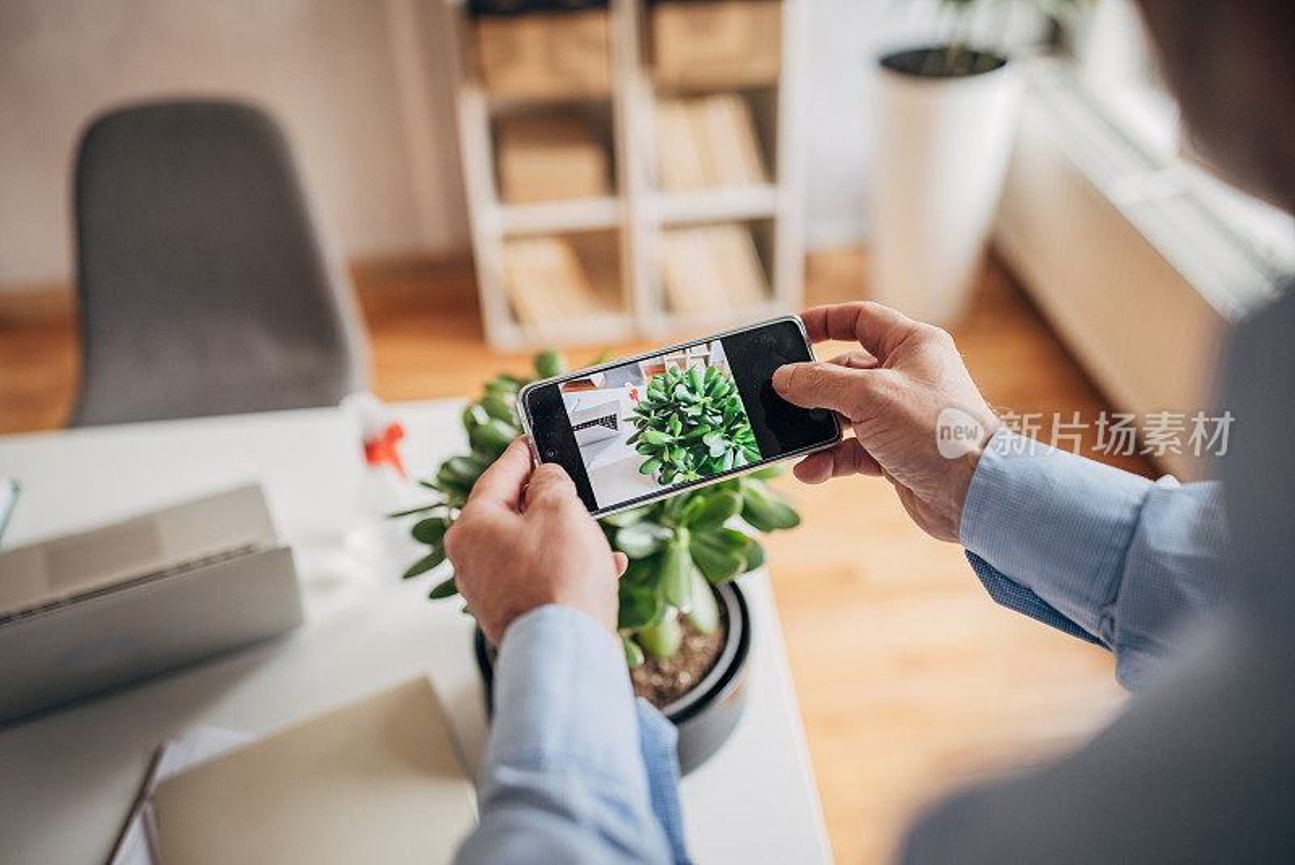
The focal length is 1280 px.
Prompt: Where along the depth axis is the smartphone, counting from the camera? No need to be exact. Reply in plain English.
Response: 71cm or so.

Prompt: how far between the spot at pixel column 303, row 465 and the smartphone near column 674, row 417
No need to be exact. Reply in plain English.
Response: Close to 37cm.

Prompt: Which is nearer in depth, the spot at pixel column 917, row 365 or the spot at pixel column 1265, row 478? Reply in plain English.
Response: The closer one is the spot at pixel column 1265, row 478.

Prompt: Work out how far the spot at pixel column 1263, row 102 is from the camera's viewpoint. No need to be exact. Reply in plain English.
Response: Somewhere near 46cm.

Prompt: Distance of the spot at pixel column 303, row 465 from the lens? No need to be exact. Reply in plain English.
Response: It's roughly 96cm from the lens.

